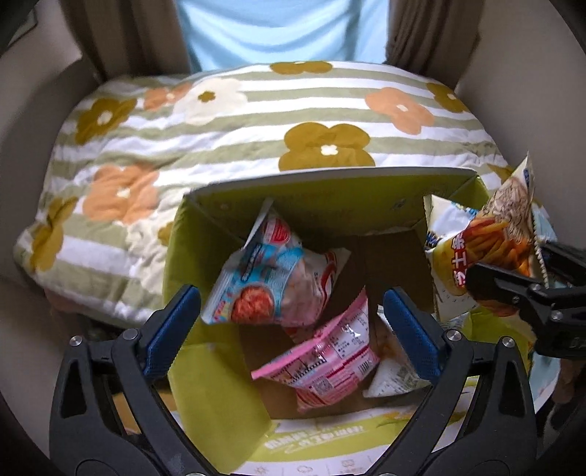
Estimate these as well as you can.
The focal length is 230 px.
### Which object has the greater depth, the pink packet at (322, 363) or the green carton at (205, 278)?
green carton

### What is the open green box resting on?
A bed

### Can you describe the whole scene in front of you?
An open green box holding several crinkly plastic packets sits on a bed with striped, flowered bedding. Black gripper parts with blue pads reach in from the bottom, and another packet is up at the right side of the box. Curtains hang at the far end of the room.

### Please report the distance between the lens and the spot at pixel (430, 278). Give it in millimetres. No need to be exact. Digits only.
254

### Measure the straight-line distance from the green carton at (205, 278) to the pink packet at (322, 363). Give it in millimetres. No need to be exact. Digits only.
125

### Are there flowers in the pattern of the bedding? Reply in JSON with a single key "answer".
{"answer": "yes"}

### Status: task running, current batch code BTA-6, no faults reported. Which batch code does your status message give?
The current batch code is BTA-6.

